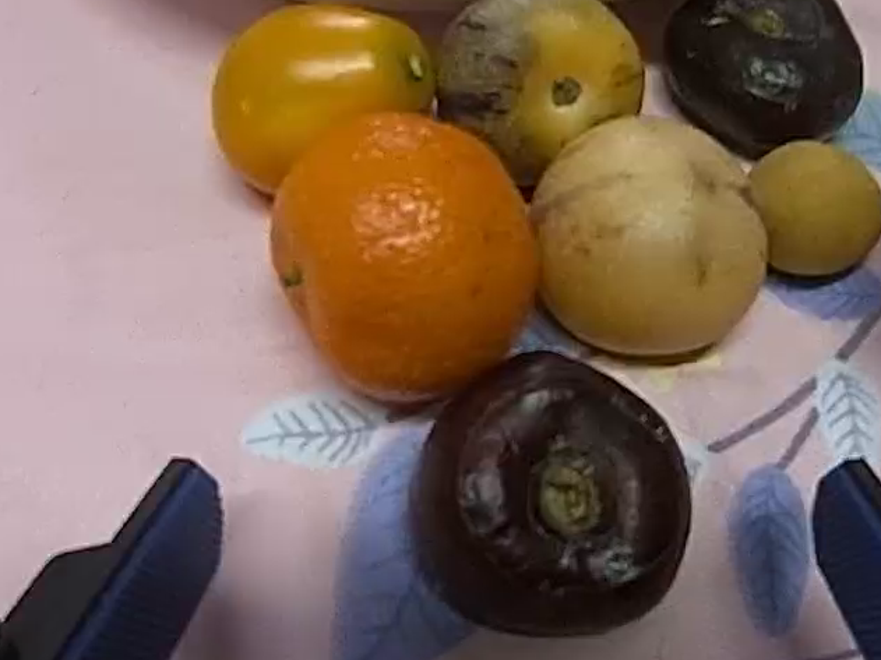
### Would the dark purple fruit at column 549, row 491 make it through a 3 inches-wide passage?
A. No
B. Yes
B.

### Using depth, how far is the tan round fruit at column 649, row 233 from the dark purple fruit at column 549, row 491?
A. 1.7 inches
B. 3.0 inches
A.

